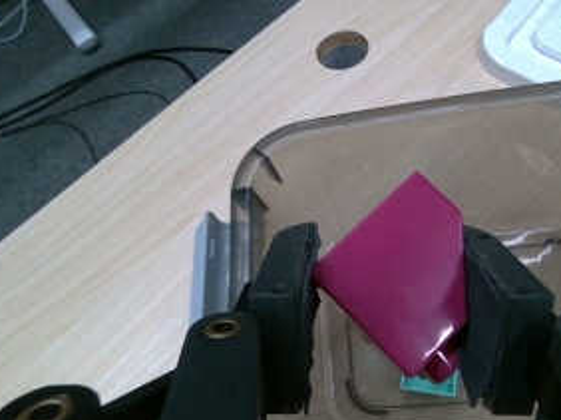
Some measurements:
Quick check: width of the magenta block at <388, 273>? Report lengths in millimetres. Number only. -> 32
